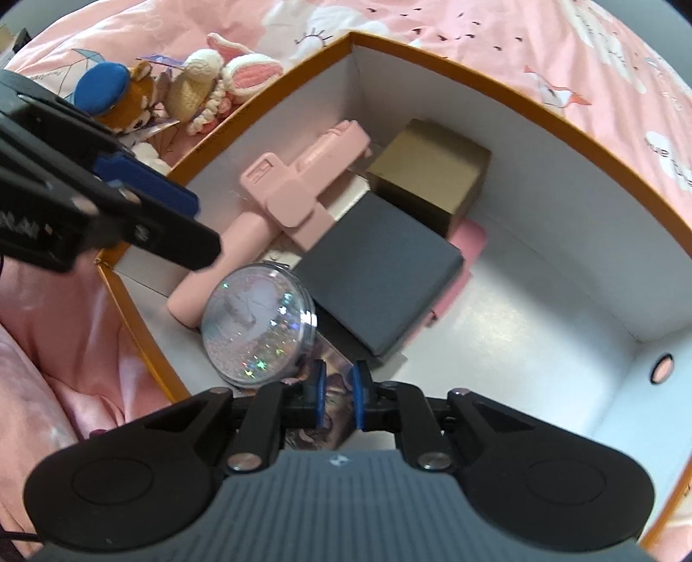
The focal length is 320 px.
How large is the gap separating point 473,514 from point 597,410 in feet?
0.70

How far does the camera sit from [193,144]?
261 mm

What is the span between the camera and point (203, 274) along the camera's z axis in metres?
0.19

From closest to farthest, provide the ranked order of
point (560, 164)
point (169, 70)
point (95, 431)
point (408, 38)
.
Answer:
point (560, 164), point (95, 431), point (169, 70), point (408, 38)

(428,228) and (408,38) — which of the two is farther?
(408,38)

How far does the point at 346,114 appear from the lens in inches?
8.59

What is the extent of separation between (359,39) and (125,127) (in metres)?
0.19

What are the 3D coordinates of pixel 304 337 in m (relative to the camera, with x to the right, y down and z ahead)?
(-0.019, 0.025, 0.168)

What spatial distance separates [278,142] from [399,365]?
163 millimetres

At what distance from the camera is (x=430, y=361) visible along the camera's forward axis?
7.89 inches

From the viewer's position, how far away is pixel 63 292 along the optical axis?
0.631 ft

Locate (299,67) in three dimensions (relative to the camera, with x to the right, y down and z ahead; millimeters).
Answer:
(-24, -132, 159)

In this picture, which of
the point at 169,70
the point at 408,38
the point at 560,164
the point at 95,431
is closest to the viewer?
the point at 560,164

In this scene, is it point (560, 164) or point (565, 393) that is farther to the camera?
point (565, 393)

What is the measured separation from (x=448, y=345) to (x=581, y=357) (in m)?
0.10

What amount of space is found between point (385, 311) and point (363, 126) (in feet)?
0.54

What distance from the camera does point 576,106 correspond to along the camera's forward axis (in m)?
0.26

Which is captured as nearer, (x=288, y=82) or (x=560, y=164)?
(x=560, y=164)

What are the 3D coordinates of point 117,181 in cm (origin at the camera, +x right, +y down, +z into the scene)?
(-10.0, -4.9, 11.4)

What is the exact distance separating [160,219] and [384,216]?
12.6 centimetres

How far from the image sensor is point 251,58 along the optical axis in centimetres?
24.4

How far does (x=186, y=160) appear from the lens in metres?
0.15

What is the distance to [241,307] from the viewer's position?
18.0 cm
